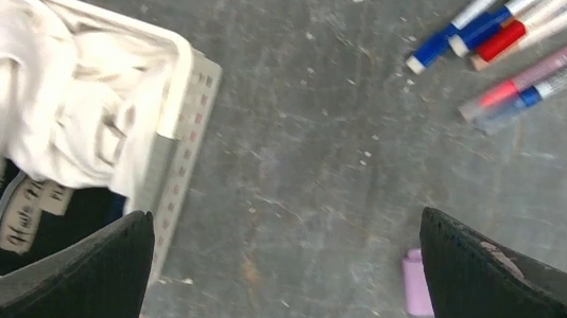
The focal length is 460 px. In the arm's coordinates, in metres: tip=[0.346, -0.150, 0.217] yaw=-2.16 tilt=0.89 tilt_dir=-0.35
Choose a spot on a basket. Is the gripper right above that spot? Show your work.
Basket: pixel (189, 86)
Spot straight below the gripper: (363, 177)
Error right in the image ≈ -0.110 m
Error up in the image ≈ 0.065 m
Image right, in the arm's axes = (cos(yaw), sin(yaw)) = (cos(-2.16), sin(-2.16)) = (-0.556, -0.831)
Image up, in the arm's axes = (-sin(yaw), cos(yaw)) = (0.831, -0.556)
Move = error right × image right + error up × image up = -0.110 × (-0.556, -0.831) + 0.065 × (0.831, -0.556) = (0.115, 0.055) m
Goal = tip + move = (0.346, -0.150) + (0.115, 0.055) = (0.461, -0.095) m
Length of the move = √(0.115² + 0.055²) = 0.127 m
Lined up (within 0.02 m)? 0.127 ≥ 0.02, so no
